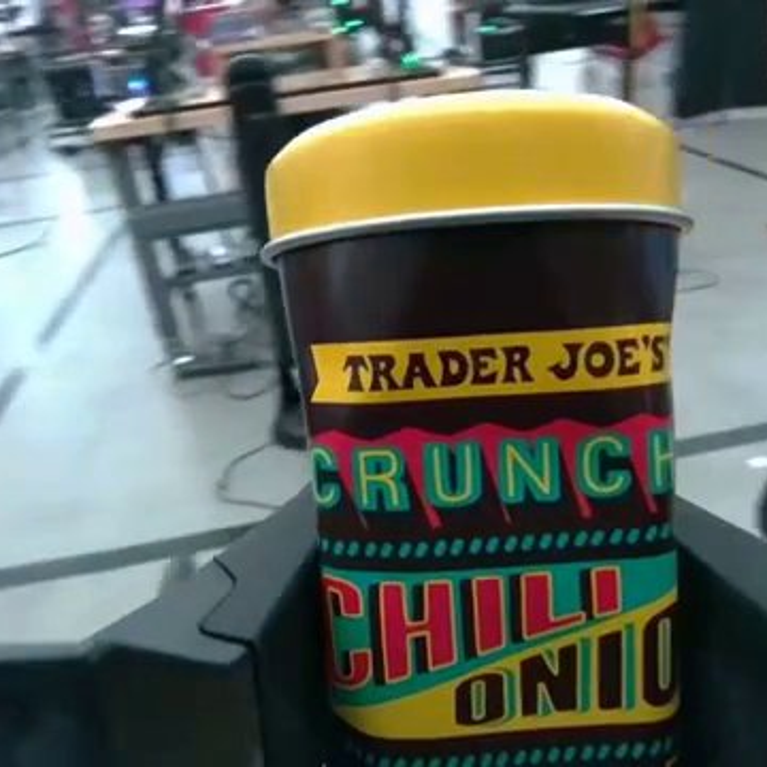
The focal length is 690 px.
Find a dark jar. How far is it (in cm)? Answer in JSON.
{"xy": [491, 427], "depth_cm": 6.6}
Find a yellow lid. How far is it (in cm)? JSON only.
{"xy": [469, 162], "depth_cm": 6.4}
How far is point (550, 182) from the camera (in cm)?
6.4
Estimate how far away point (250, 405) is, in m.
2.196
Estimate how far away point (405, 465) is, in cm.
6.7
